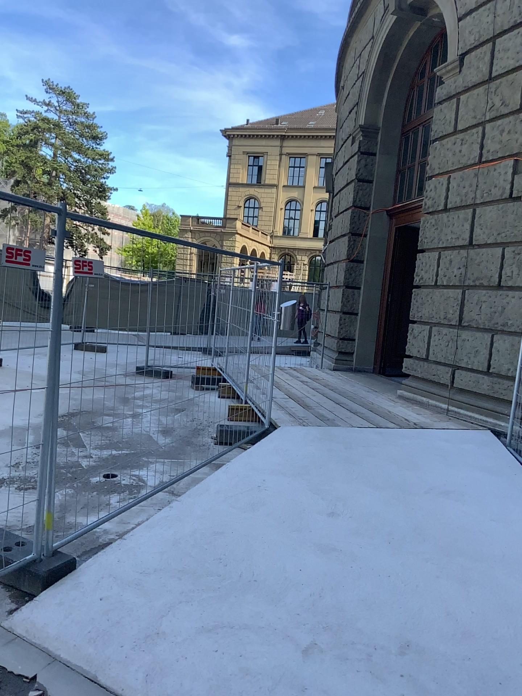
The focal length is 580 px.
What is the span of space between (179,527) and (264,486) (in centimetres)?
93

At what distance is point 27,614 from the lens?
264 centimetres

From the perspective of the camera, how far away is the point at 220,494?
4.14 m

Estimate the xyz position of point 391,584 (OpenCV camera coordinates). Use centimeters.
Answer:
(70, 130, 309)

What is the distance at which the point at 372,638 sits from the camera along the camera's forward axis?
8.66 ft

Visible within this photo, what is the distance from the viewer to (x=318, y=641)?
260cm

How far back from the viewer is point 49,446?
3012 mm

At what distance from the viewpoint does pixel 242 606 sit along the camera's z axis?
2.82 m

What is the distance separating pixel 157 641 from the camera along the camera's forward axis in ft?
8.33

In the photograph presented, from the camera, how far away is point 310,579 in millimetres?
3096

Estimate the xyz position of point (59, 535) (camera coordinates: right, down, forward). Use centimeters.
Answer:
(-121, 118, 350)

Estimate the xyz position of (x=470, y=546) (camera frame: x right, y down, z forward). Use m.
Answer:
(1.30, 1.28, 3.58)

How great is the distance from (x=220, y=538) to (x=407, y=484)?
69.9 inches

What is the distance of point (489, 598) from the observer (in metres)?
3.03
